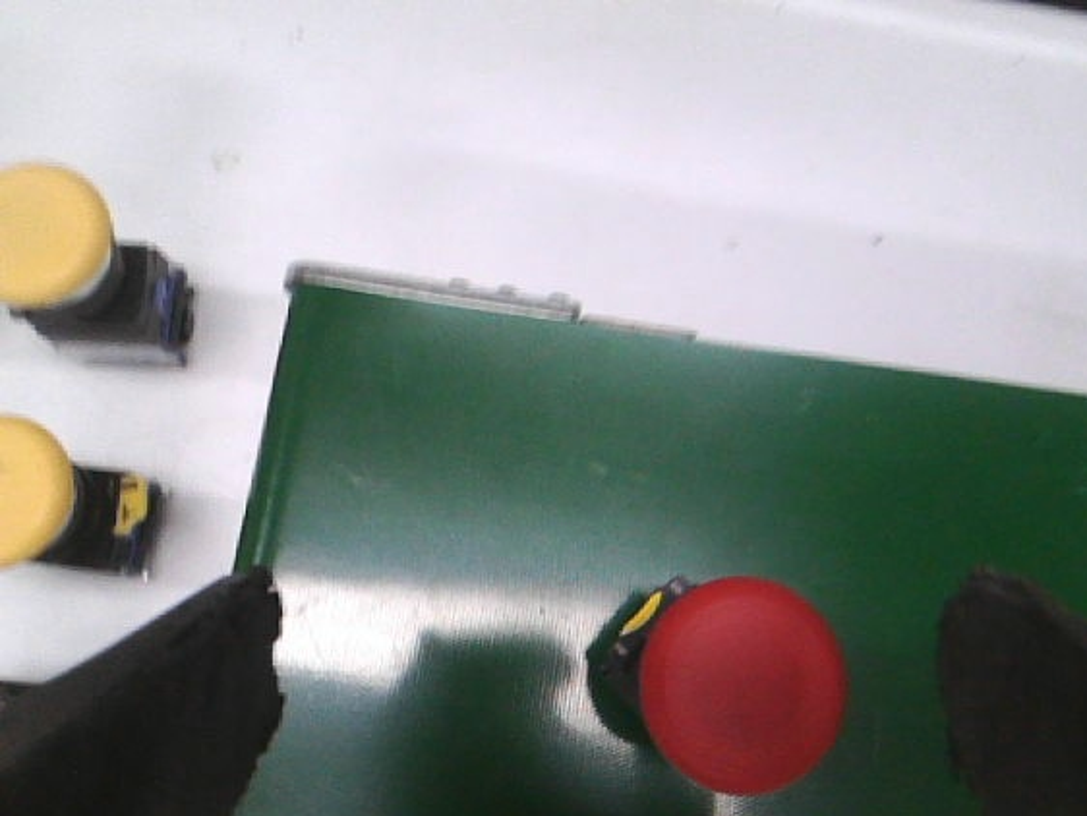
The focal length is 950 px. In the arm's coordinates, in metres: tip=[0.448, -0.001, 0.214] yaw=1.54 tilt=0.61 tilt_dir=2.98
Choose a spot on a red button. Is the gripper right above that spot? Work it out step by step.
Red button: at (741, 662)
Where the gripper would land: (553, 679)
Offset right in the image ≈ 0.032 m
Offset up in the image ≈ 0.005 m
Image right, in the arm's axes = (cos(yaw), sin(yaw)) = (cos(1.54), sin(1.54)) = (0.031, 1.000)
Image up, in the arm's axes = (-sin(yaw), cos(yaw)) = (-1.000, 0.031)
Move = offset right × image right + offset up × image up = 0.032 × (0.031, 1.000) + 0.005 × (-1.000, 0.031) = (-0.004, 0.032) m
Target = tip + move = (0.448, -0.001) + (-0.004, 0.032) = (0.444, 0.031) m
Length of the move = √((-0.004)² + 0.032²) = 0.032 m
Lined up (within 0.02 m)? 0.032 ≥ 0.02, so no
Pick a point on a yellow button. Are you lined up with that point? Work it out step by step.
Yellow button: at (53, 217)
Where the gripper would land: (553, 679)
Offset right in the image ≈ -0.136 m
Offset up in the image ≈ 0.112 m
Image right, in the arm's axes = (cos(yaw), sin(yaw)) = (cos(1.54), sin(1.54)) = (0.031, 1.000)
Image up, in the arm's axes = (-sin(yaw), cos(yaw)) = (-1.000, 0.031)
Move = offset right × image right + offset up × image up = -0.136 × (0.031, 1.000) + 0.112 × (-1.000, 0.031) = (-0.116, -0.133) m
Target = tip + move = (0.448, -0.001) + (-0.116, -0.133) = (0.332, -0.134) m
Length of the move = √((-0.116)² + (-0.133)²) = 0.176 m
Lined up (within 0.02 m)? 0.176 ≥ 0.02, so no
